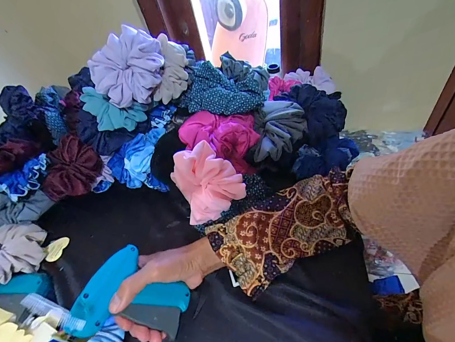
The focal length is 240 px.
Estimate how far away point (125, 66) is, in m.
0.366
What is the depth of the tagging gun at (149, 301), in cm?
29.6
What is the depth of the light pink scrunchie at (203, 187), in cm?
36.6
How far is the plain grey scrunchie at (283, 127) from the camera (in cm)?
40.3
